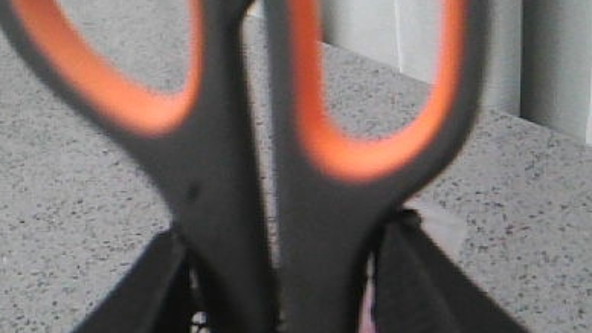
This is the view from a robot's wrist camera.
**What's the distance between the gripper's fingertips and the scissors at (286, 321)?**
0.7 centimetres

